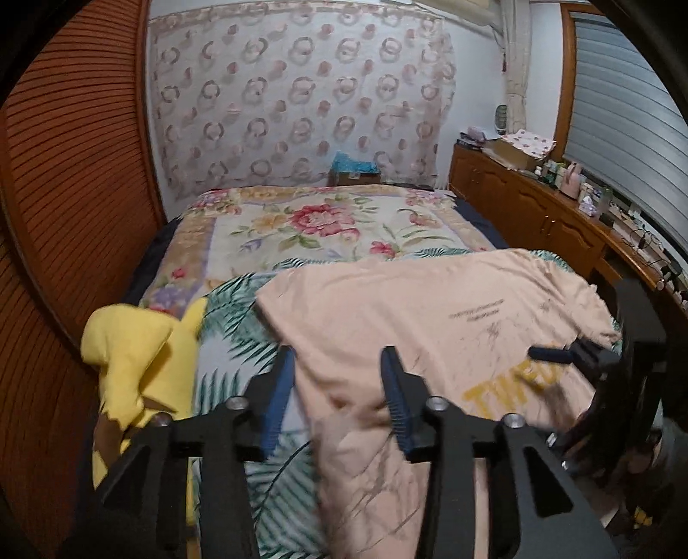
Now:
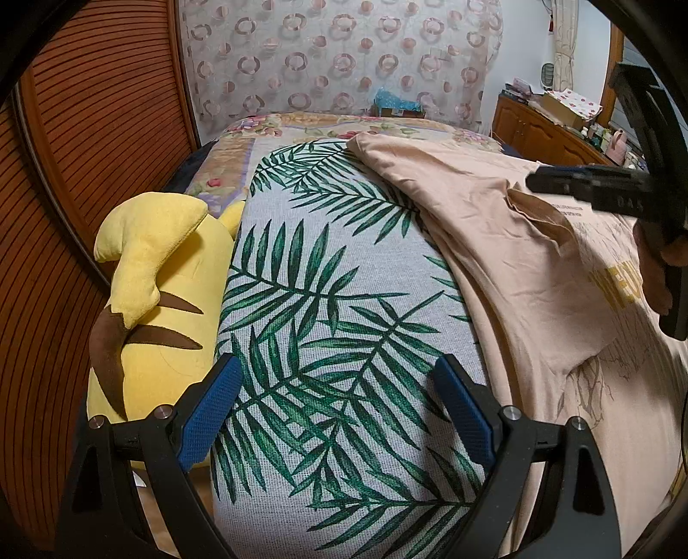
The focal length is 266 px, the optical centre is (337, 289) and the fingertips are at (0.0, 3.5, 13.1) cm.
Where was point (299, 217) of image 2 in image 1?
[235, 368]
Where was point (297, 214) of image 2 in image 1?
[234, 365]
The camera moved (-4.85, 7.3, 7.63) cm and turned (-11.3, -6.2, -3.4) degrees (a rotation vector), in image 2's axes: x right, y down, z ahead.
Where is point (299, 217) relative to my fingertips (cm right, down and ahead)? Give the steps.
Match in image 1: (235, 368)
Lens distortion: too large to triangulate
Depth by eye ≈ 18.0 cm
Right of the camera ≈ -2.7 cm
Down from the camera ≈ -5.0 cm
Offset = (right, down, depth) - fingertips = (-2.7, -5.0, 18.0) - (0.0, 3.5, 13.1) = (-2.7, -8.5, 4.9) cm
Would closing now pinch that exact spot? no
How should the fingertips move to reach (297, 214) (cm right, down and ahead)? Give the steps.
Match in image 1: (234, 365)
Lens distortion: too large to triangulate
Depth by eye ≈ 18.2 cm
Right of the camera ≈ -2.8 cm
Down from the camera ≈ -5.3 cm
Offset = (right, down, depth) - fingertips = (-2.8, -5.3, 18.2) - (0.0, 3.5, 13.1) = (-2.8, -8.8, 5.1) cm
Would closing now pinch that exact spot? no
